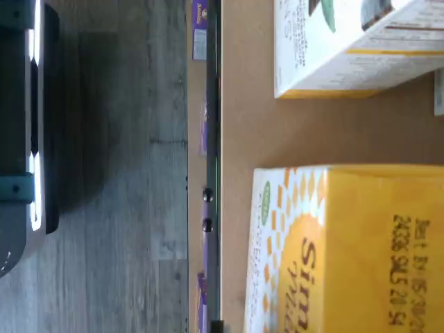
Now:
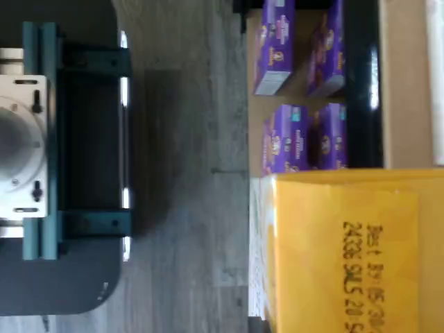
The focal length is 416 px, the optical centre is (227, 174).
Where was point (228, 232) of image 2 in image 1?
[167, 205]
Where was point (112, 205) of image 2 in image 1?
[16, 170]
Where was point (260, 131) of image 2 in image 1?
[199, 98]
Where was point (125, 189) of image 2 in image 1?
[36, 154]
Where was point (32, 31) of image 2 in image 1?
out of view
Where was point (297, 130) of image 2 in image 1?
hidden
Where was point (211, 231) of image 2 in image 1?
[149, 203]
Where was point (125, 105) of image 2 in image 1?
[37, 64]
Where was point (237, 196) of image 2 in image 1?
[177, 167]
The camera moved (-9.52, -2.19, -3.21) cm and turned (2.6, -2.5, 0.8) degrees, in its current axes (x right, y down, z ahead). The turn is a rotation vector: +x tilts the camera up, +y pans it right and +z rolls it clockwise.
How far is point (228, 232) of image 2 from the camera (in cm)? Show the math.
Match in image 1: (167, 205)
Lens distortion: small
Corrected for the turn = (167, 205) rotated by (-2.6, 2.5, -0.8) degrees = (186, 225)
Disparity in x = 186 - 228 = -42 px
Pixels from centre = 186 - 227 = -41 px
Depth = (focal length · move right - pixels from centre · move ahead) / disparity = (416 · (-9.52) - (-41) · (-3.21)) / (-42) = (-3960.32 - 131.61) / (-42) = -4091.93 / (-42) = 97.4 cm
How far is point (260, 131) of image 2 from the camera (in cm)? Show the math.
Match in image 1: (199, 98)
Lens distortion: small
Corrected for the turn = (199, 98) rotated by (-2.6, 2.5, -0.8) degrees = (216, 118)
Disparity in x = 216 - 260 = -44 px
Pixels from centre = 216 - 227 = -11 px
Depth = (focal length · move right - pixels from centre · move ahead) / disparity = (416 · (-9.52) - (-11) · (-3.21)) / (-44) = (-3960.32 - 35.31) / (-44) = -3995.63 / (-44) = 90.8 cm
